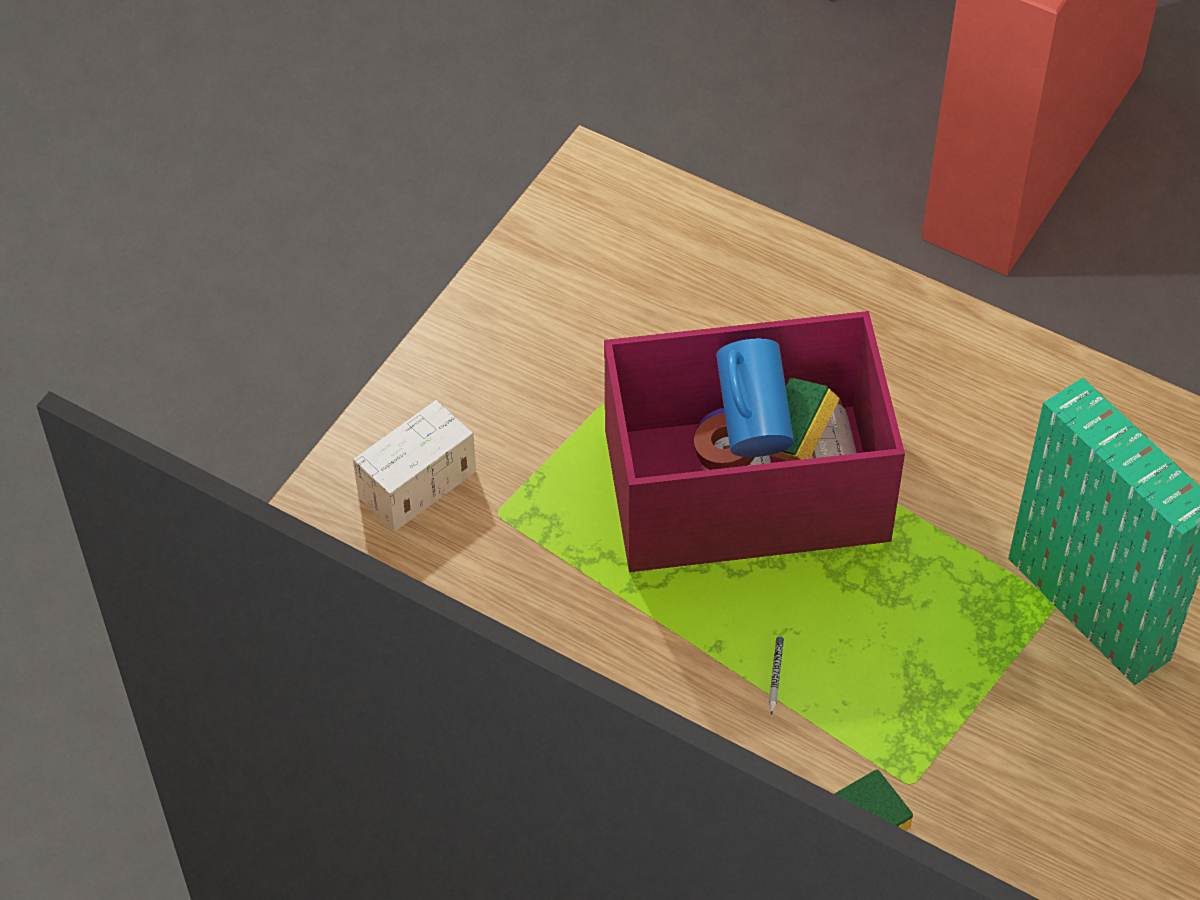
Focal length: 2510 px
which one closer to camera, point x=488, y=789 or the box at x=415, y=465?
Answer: point x=488, y=789
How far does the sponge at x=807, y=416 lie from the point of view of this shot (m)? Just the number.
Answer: 2.78
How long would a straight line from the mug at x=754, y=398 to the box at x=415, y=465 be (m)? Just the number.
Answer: 0.39
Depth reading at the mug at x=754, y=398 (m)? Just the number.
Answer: 2.73
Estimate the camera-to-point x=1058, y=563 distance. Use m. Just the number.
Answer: 2.74
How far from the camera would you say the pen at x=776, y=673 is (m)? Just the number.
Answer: 2.73
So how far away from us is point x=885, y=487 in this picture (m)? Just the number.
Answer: 2.75
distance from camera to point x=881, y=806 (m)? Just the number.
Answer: 2.61
